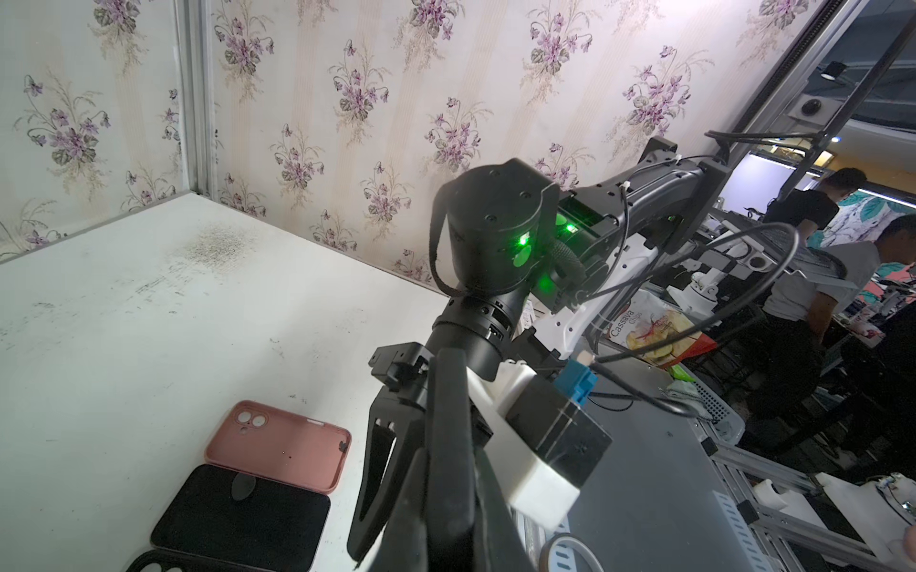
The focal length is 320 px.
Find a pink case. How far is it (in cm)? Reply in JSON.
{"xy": [277, 445], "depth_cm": 38.9}
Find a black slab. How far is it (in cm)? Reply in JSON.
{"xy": [243, 514], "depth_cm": 32.6}
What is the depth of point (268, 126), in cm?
70.9
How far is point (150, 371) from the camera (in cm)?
40.3
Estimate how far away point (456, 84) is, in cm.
64.0
